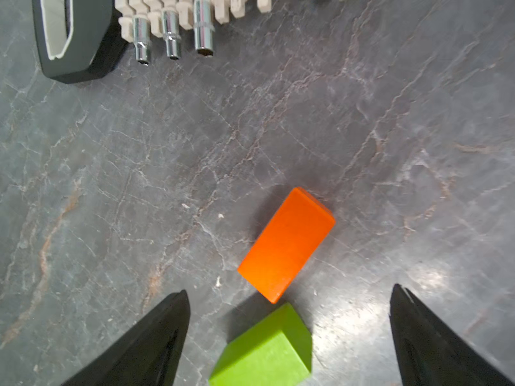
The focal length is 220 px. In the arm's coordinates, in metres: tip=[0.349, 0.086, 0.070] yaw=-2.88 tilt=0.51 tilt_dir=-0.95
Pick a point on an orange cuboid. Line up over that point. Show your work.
Orange cuboid: pixel (286, 244)
Spot straight below the gripper: (307, 264)
Error right in the picture ≈ -0.010 m
Error up in the picture ≈ 0.020 m
Picture right, in the arm's axes = (cos(yaw), sin(yaw)) = (cos(-2.88), sin(-2.88)) = (-0.966, -0.259)
Picture up, in the arm's axes = (-sin(yaw), cos(yaw)) = (0.259, -0.966)
Move = error right * picture right + error up * picture up = -0.010 * (-0.966, -0.259) + 0.020 * (0.259, -0.966) = (0.015, -0.017) m
Target = tip + move = (0.349, 0.086) + (0.015, -0.017) = (0.364, 0.069) m
Length of the move = sqrt(0.015^2 + (-0.017)^2) = 0.023 m
Lined up already (within 0.02 m)? 0.023 >= 0.02, so no
